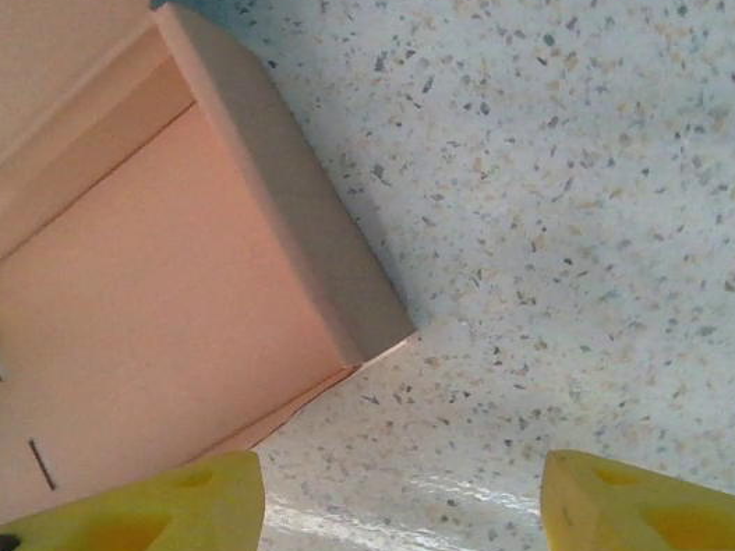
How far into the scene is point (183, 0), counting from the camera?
7.1 in.
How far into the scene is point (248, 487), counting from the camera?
3.4 in.
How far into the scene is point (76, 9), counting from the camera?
5.1 in.
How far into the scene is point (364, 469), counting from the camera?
6.6 in.
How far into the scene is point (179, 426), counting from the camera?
7.4 in.
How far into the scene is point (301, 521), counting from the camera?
6.9 in.
